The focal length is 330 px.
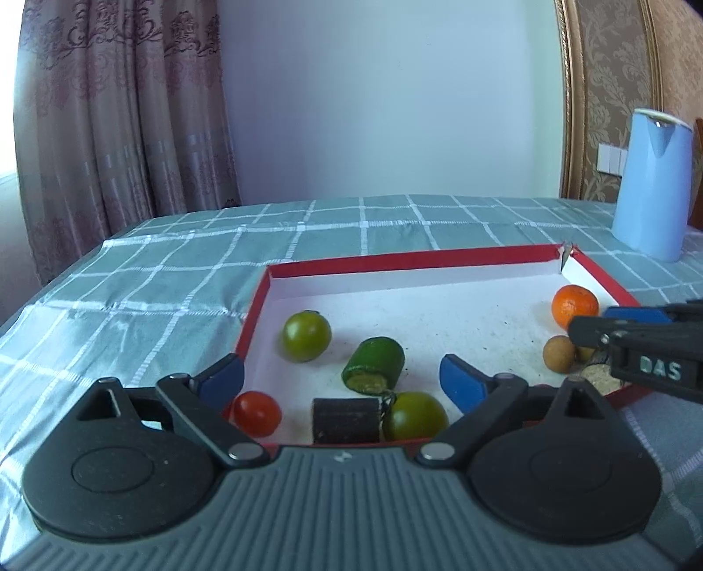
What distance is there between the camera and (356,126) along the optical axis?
1045 millimetres

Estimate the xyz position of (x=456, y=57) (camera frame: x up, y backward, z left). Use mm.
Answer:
(710, -833, -366)

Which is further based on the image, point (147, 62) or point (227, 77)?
point (227, 77)

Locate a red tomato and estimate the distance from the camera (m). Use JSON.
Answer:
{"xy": [256, 413], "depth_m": 0.161}

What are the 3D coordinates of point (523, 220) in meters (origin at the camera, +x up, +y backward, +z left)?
(0.092, -0.462, -0.288)

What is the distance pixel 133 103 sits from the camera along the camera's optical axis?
2.356ft

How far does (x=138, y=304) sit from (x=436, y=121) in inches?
39.46

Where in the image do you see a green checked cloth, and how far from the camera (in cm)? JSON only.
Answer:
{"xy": [360, 219], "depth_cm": 49.3}

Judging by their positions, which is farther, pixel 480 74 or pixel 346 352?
pixel 480 74

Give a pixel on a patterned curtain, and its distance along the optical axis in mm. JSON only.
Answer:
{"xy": [123, 110], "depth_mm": 668}

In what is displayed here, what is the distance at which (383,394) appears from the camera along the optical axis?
0.165 m

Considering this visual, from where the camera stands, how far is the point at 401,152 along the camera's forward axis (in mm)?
1045

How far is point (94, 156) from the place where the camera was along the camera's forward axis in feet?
2.092

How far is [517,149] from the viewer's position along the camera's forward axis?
0.911 meters

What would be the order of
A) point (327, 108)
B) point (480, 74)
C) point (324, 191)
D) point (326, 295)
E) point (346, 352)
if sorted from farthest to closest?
1. point (324, 191)
2. point (327, 108)
3. point (480, 74)
4. point (326, 295)
5. point (346, 352)

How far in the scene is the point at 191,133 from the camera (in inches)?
40.30

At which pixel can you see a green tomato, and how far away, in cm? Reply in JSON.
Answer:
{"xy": [415, 416], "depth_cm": 14.5}

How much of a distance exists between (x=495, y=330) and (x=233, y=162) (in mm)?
1254

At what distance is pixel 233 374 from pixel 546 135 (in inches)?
44.71

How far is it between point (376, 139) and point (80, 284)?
975 millimetres

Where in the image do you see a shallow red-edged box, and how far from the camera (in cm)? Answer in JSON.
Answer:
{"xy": [440, 254], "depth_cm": 29.8}

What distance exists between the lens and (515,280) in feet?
0.981
